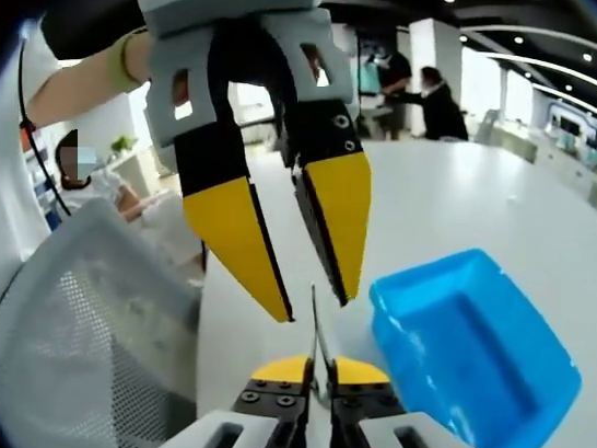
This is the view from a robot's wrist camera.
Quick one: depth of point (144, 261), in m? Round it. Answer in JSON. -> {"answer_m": 0.19}
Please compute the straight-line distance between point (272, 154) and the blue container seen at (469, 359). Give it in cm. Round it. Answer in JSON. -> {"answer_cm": 67}
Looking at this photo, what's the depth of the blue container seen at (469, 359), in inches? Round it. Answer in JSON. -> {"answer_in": 5}
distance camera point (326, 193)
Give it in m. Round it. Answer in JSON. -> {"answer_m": 0.07}
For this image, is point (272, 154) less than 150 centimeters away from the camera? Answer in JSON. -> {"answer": true}
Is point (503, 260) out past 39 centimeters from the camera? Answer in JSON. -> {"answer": false}
